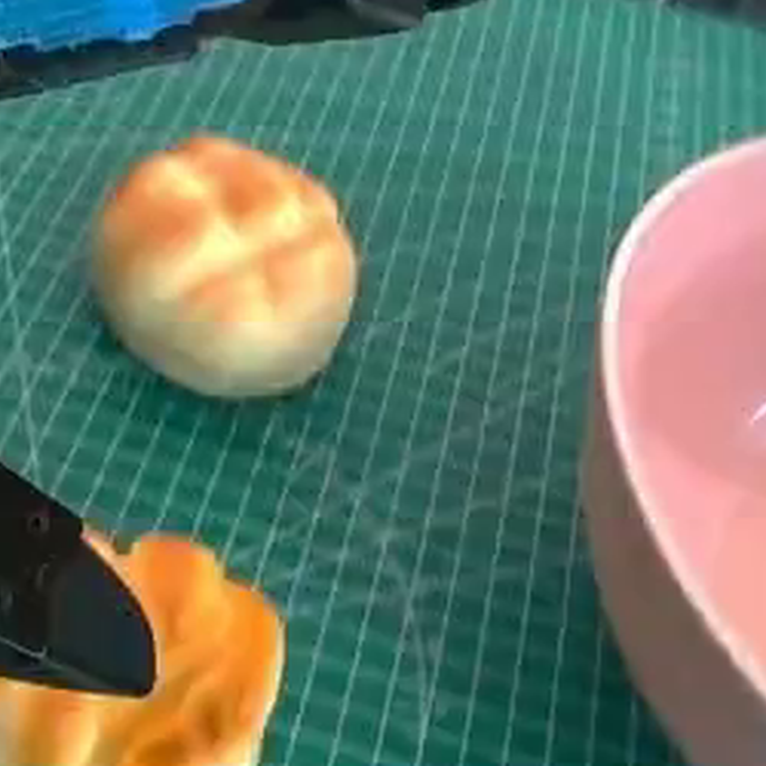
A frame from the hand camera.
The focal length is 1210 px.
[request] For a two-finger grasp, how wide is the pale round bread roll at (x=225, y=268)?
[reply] Around 7.4 cm
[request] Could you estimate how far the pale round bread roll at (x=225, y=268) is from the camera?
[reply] Around 32.1 cm
